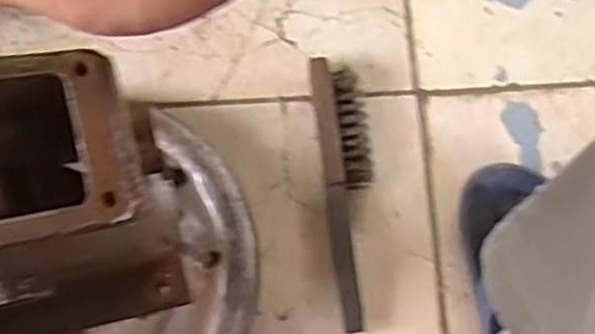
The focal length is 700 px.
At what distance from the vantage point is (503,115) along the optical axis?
25.11 inches

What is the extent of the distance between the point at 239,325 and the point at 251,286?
0.032 meters

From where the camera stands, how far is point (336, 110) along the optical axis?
60.7 centimetres

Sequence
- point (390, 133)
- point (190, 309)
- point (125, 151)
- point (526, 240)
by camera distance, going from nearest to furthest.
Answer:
point (125, 151) < point (526, 240) < point (190, 309) < point (390, 133)

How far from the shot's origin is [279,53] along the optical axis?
650mm

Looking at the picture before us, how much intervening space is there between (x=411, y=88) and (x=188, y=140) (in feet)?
0.696

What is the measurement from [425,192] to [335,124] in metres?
0.102

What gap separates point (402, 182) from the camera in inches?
24.32

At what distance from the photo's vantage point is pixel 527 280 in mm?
427

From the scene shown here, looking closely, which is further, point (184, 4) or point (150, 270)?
point (150, 270)

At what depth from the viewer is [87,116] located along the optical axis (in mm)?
200

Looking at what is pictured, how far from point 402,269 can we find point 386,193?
0.220 ft

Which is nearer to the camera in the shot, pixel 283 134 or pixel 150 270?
pixel 150 270

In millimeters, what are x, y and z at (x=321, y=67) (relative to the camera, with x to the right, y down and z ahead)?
(22, -88, 619)

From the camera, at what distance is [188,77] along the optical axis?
64.2cm

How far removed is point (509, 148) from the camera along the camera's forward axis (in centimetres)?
63.2

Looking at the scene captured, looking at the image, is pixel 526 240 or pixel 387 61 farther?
pixel 387 61

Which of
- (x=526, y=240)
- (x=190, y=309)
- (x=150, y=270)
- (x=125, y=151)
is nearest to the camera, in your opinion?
(x=125, y=151)

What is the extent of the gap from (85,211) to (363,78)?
48.3cm

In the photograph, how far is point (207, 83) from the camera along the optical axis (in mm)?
640

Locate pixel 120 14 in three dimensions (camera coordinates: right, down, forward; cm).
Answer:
(-4.6, -4.0, 18.2)

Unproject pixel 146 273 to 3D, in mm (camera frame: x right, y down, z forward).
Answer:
(-69, 49, 316)

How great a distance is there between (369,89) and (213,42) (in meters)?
0.152
